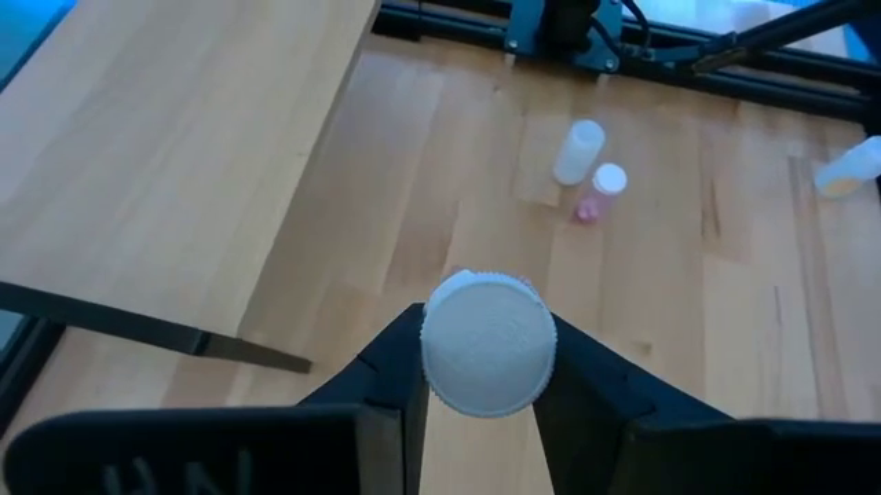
I'd like the real length of the bottle located at (585, 139), please. I need it in cm.
6.5

Which is closer to where the photo was taken from, the pale bluish-white cap located at (487, 325) or the bottle located at (585, 139)?
pale bluish-white cap

Quick one: is the bottle located at (585, 139) under 2 cm wide?
no

